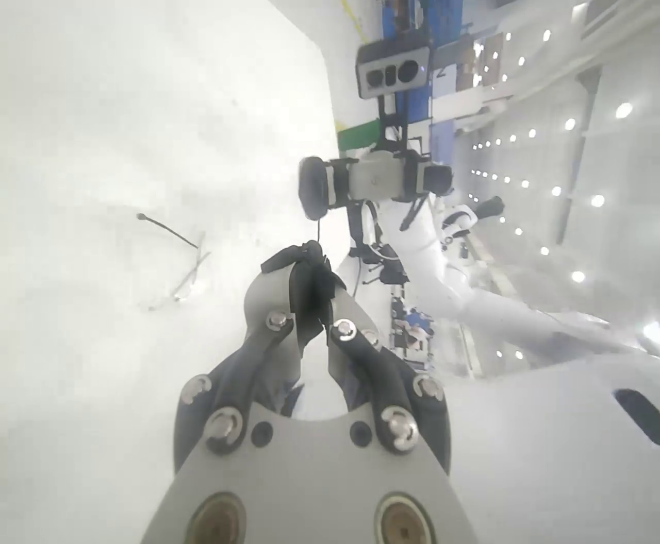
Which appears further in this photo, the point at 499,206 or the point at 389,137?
the point at 499,206

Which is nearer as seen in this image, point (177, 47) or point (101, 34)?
point (101, 34)

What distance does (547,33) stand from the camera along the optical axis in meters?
4.351

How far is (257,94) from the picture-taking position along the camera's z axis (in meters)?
0.394

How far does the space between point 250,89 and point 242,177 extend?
153 mm

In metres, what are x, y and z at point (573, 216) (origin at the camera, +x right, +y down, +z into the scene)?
(4.928, -1.034, 4.425)

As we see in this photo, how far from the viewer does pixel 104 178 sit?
206 millimetres

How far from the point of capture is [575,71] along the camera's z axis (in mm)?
4269

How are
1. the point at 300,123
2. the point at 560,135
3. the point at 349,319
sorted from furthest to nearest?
1. the point at 560,135
2. the point at 300,123
3. the point at 349,319

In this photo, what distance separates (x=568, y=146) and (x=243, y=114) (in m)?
6.803

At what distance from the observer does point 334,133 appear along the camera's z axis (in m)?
0.725

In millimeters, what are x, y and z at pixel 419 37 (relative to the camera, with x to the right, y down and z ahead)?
(86, -197, 194)

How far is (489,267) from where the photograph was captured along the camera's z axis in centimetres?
542.8

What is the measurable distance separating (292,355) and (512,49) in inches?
296.45

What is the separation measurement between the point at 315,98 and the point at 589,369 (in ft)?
2.495

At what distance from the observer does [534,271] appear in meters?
5.115

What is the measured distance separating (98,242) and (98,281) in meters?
0.034

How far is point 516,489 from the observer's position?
0.876ft

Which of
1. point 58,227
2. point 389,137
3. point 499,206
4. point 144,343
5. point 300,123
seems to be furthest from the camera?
point 499,206

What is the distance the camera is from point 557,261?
4.746m

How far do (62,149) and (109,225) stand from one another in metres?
0.063

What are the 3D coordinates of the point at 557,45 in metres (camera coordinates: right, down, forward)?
(4.427, -4.154, 4.236)

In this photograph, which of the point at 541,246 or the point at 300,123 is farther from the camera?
the point at 541,246
